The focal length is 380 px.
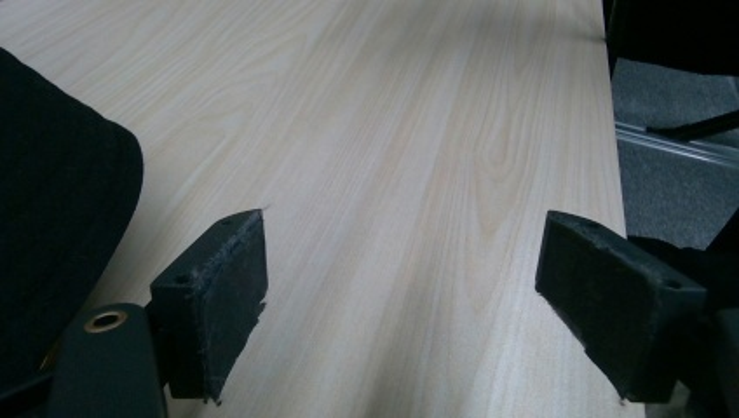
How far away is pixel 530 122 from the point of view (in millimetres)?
248

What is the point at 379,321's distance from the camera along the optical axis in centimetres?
16.2

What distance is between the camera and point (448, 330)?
0.527 feet

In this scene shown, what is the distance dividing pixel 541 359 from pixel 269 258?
125 mm

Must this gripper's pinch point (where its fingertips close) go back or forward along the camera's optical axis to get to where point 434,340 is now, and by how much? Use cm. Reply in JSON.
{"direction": "forward", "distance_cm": 4.4}

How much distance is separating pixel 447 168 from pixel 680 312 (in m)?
0.161

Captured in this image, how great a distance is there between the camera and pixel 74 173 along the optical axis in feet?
0.403

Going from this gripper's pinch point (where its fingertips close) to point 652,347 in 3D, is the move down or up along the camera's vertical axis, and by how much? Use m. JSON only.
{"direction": "down", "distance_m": 0.017}

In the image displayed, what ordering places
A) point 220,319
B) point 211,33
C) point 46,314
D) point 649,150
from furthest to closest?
1. point 649,150
2. point 211,33
3. point 46,314
4. point 220,319

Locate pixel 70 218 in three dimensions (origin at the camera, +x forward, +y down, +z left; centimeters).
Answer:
(12.1, 0.3, 9.6)

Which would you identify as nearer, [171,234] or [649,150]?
[171,234]

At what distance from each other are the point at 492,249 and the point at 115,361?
164 mm

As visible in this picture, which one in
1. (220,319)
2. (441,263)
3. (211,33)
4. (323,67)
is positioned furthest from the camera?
(211,33)

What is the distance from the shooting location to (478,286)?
17.4 centimetres

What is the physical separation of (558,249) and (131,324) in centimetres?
9.0

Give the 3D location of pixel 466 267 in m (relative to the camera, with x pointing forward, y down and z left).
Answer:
(0.180, 0.028, -0.046)

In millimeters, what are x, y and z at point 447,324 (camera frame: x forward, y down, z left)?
(162, 50, -33)

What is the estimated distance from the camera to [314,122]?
23.8 centimetres

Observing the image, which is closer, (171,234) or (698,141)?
(171,234)

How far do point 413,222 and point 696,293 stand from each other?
5.33 inches

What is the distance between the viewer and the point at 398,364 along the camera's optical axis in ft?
0.496

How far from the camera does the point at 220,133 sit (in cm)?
22.9

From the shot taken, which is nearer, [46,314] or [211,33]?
[46,314]

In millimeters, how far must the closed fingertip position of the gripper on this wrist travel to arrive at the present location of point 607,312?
56

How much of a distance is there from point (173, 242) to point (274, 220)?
0.159ft

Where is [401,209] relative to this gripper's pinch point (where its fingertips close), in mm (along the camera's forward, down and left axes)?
(86, -7, -7)

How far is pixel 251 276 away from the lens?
8.8 centimetres
